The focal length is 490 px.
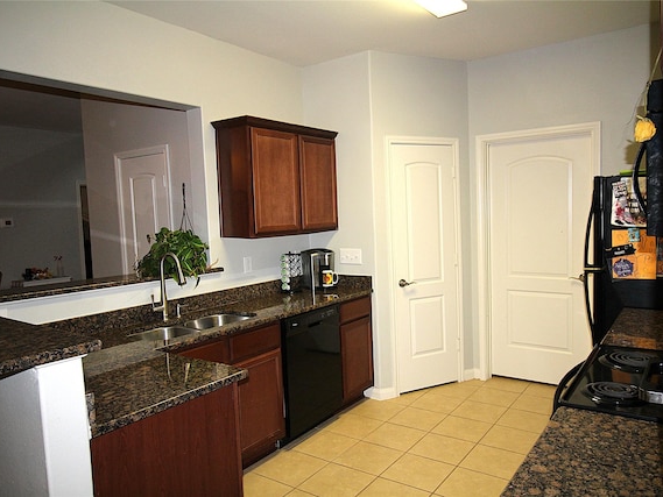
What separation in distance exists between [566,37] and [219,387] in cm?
366

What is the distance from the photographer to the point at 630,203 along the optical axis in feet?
9.07

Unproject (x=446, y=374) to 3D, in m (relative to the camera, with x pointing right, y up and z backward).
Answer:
(1.02, -1.11, -4.31)

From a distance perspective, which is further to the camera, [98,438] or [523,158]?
[523,158]

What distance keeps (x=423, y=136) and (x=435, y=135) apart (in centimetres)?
13

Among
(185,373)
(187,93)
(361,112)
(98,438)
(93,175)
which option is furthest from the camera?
(93,175)

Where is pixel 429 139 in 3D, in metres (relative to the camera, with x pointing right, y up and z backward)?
(0.83, 0.92, -4.12)

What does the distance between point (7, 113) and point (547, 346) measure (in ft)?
20.3

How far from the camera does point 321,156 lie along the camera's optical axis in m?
3.94

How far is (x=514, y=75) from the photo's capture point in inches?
162

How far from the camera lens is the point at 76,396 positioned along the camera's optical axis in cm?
134

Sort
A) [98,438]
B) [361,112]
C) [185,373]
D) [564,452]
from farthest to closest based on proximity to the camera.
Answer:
[361,112], [185,373], [98,438], [564,452]

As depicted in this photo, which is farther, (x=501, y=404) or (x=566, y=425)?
(x=501, y=404)

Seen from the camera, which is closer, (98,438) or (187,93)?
(98,438)

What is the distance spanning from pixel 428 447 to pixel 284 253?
188cm

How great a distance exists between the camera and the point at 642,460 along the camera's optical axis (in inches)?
46.8

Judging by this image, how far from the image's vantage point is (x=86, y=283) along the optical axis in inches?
112

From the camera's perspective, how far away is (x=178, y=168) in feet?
12.6

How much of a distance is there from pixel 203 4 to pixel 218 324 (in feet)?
6.48

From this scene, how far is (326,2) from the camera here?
2.92 meters

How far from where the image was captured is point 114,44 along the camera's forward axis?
113 inches

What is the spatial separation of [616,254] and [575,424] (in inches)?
70.3

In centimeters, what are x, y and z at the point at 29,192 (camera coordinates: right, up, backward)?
(-399, 74, -646)
